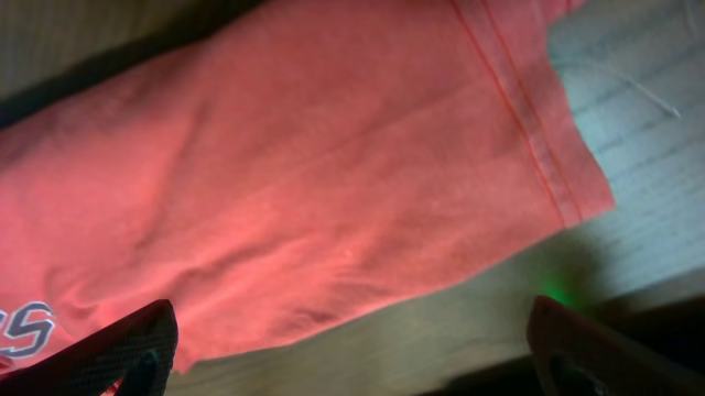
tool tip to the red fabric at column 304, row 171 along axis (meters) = 0.060
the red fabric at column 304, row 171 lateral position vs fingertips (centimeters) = left 1.8
